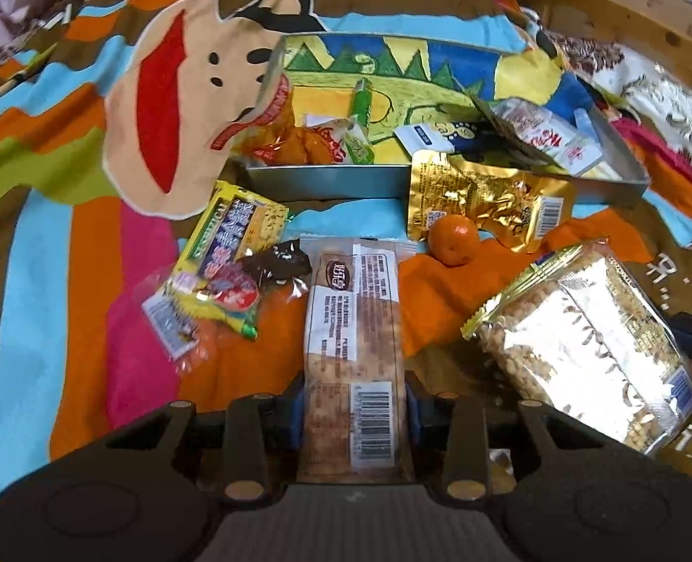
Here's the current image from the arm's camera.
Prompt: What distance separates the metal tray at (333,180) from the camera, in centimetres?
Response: 25.7 cm

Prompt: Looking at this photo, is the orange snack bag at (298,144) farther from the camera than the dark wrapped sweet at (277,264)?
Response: yes

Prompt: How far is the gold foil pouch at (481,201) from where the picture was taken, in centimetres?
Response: 24.3 cm

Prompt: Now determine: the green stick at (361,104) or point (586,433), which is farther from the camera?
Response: the green stick at (361,104)

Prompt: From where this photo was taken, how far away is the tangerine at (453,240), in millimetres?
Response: 230 mm

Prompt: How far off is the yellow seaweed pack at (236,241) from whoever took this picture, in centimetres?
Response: 21.7 cm

